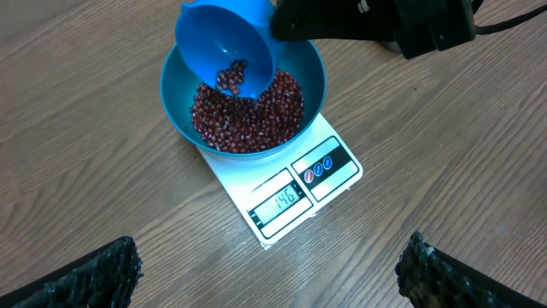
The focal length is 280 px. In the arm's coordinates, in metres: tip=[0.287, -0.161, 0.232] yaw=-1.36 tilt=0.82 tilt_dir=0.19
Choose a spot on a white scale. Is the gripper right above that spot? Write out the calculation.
White scale: at (329, 184)
Spot straight below the gripper: (269, 259)
Gap right in the image: about 0.071 m
Gap up in the image: about 0.084 m
Image right, in the arm's axes = (cos(yaw), sin(yaw)) = (cos(-1.36), sin(-1.36)) = (0.209, -0.978)
Image up, in the arm's axes = (-sin(yaw), cos(yaw)) = (0.978, 0.209)
Move = gap right * image right + gap up * image up = 0.071 * (0.209, -0.978) + 0.084 * (0.978, 0.209) = (0.097, -0.052) m
New position = tip + move = (0.287, -0.161) + (0.097, -0.052) = (0.384, -0.213) m
Length of the move = sqrt(0.097^2 + (-0.052)^2) = 0.110 m
Lined up (within 0.02 m)? 0.110 >= 0.02, so no
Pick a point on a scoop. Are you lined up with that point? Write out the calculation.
Scoop: at (222, 38)
Spot straight below the gripper: (269, 259)
Gap right in the image: about -0.041 m
Gap up in the image: about 0.167 m
Image right, in the arm's axes = (cos(yaw), sin(yaw)) = (cos(-1.36), sin(-1.36)) = (0.209, -0.978)
Image up, in the arm's axes = (-sin(yaw), cos(yaw)) = (0.978, 0.209)
Move = gap right * image right + gap up * image up = -0.041 * (0.209, -0.978) + 0.167 * (0.978, 0.209) = (0.155, 0.075) m
New position = tip + move = (0.287, -0.161) + (0.155, 0.075) = (0.442, -0.086) m
Length of the move = sqrt(0.155^2 + 0.075^2) = 0.172 m
Lined up (within 0.02 m)? 0.172 >= 0.02, so no
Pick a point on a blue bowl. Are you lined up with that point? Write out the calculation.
Blue bowl: at (313, 79)
Spot straight below the gripper: (269, 259)
Gap right in the image: about 0.047 m
Gap up in the image: about 0.187 m
Image right, in the arm's axes = (cos(yaw), sin(yaw)) = (cos(-1.36), sin(-1.36)) = (0.209, -0.978)
Image up, in the arm's axes = (-sin(yaw), cos(yaw)) = (0.978, 0.209)
Move = gap right * image right + gap up * image up = 0.047 * (0.209, -0.978) + 0.187 * (0.978, 0.209) = (0.193, -0.007) m
New position = tip + move = (0.287, -0.161) + (0.193, -0.007) = (0.480, -0.168) m
Length of the move = sqrt(0.193^2 + (-0.007)^2) = 0.193 m
Lined up (within 0.02 m)? 0.193 >= 0.02, so no
